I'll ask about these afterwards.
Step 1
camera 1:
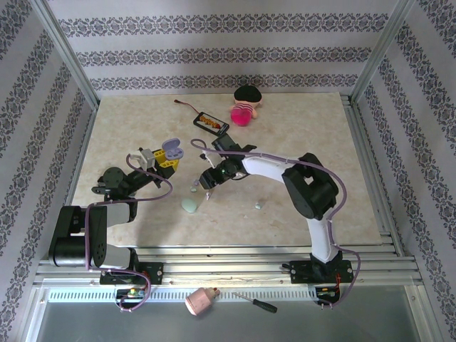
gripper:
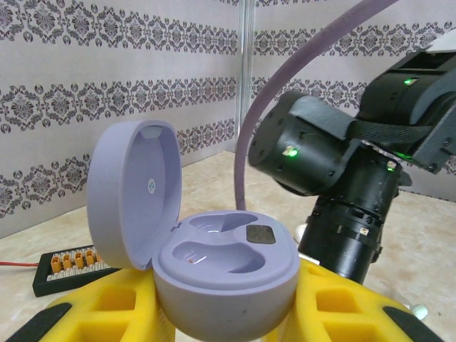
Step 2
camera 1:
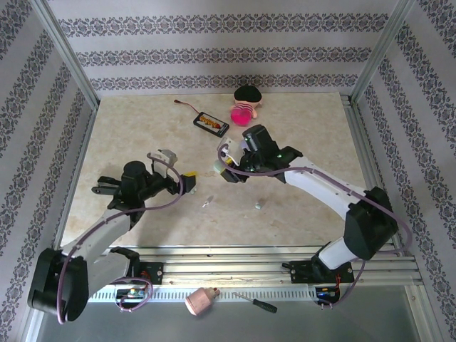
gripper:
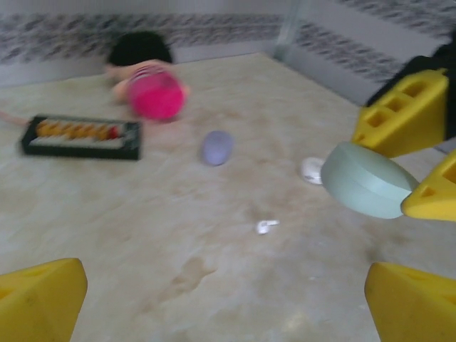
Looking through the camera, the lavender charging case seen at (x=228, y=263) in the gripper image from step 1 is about 8.1 centimeters away.
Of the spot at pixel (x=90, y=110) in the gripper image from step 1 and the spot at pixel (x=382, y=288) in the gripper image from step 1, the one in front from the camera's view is the spot at pixel (x=382, y=288) in the gripper image from step 1.
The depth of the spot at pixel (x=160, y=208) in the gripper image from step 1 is 11.2 centimeters.
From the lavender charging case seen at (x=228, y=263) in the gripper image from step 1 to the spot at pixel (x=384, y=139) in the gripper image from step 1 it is 17.0 centimeters.
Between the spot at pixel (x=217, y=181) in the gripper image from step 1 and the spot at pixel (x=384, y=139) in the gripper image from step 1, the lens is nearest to the spot at pixel (x=384, y=139) in the gripper image from step 1.
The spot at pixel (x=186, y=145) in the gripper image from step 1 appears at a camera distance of 78.7 centimeters.
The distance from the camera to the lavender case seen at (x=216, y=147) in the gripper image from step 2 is 39.2 centimeters.
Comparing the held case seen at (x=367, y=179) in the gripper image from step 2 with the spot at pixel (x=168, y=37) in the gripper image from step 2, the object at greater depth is the spot at pixel (x=168, y=37) in the gripper image from step 2.
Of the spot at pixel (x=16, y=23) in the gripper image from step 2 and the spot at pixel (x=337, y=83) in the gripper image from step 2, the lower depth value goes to the spot at pixel (x=16, y=23) in the gripper image from step 2.
